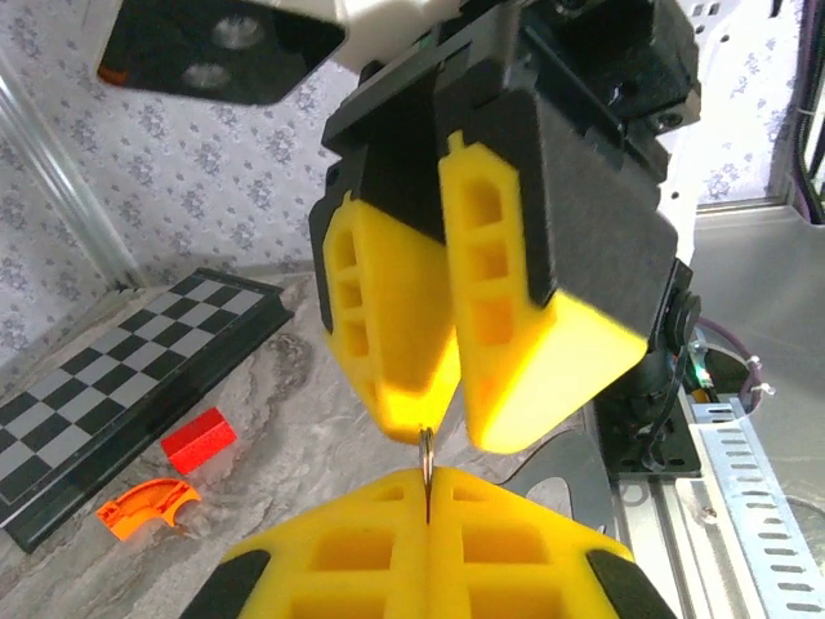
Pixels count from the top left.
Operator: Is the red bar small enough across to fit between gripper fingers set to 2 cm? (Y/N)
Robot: N
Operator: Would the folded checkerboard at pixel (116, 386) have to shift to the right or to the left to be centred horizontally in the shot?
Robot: Right
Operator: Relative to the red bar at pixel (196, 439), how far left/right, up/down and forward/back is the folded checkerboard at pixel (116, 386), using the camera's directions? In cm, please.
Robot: Left by 11.9 cm, up by 3.9 cm and forward by 7.0 cm
